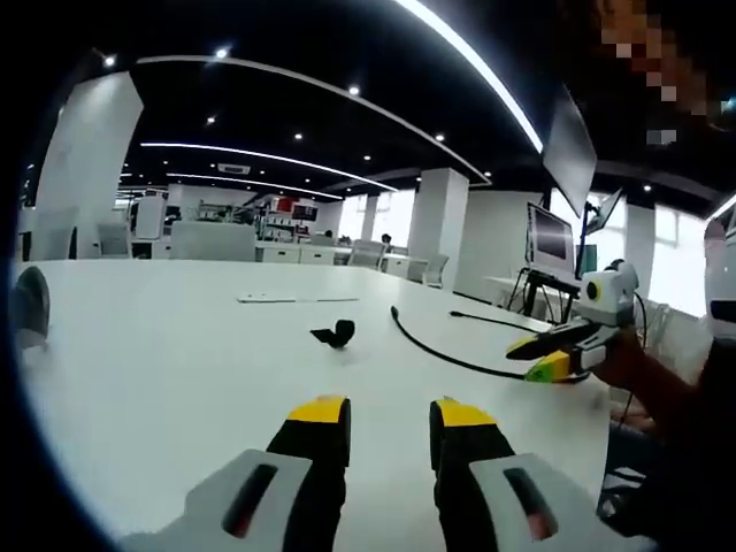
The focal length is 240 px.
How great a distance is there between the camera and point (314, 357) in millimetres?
288

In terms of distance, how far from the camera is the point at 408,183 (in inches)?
218.50

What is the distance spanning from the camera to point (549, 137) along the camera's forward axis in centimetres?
48.4

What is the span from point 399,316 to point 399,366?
222 millimetres

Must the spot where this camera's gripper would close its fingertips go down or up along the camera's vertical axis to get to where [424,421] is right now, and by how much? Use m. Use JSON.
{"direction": "down", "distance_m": 0.077}

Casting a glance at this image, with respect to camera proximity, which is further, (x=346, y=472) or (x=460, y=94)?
(x=460, y=94)

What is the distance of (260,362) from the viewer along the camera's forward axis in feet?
0.799

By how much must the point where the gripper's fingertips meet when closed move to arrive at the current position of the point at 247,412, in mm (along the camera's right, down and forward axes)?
(-112, 59, 37)

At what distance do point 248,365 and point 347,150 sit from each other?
193.47 inches

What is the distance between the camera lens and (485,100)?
209.4 centimetres

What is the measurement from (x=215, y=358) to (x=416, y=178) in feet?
18.970

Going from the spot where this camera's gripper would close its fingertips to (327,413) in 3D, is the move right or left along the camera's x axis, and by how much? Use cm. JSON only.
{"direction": "left", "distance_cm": 2.0}

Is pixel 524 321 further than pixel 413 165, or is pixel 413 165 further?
pixel 413 165

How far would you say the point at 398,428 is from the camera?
0.183 metres

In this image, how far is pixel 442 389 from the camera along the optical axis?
9.98 inches

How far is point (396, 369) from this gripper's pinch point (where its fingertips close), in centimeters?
17.6

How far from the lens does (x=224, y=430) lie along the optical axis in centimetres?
13.1

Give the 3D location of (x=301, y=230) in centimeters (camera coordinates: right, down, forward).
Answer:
(-190.0, -122.7, 538.0)

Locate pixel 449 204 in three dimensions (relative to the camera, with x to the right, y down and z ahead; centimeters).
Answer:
(125.3, -149.9, 433.7)

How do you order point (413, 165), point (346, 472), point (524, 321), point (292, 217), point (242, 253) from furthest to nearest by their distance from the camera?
point (292, 217) → point (413, 165) → point (242, 253) → point (524, 321) → point (346, 472)

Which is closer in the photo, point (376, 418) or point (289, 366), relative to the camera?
point (376, 418)

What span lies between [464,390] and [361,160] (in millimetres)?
5312

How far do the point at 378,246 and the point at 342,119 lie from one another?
2.163 metres

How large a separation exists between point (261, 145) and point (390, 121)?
2748 millimetres

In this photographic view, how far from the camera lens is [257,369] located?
0.229 meters

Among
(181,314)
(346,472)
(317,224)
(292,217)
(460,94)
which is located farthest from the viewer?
(317,224)

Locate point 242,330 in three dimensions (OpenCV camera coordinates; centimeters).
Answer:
(-20.7, 7.0, 31.0)
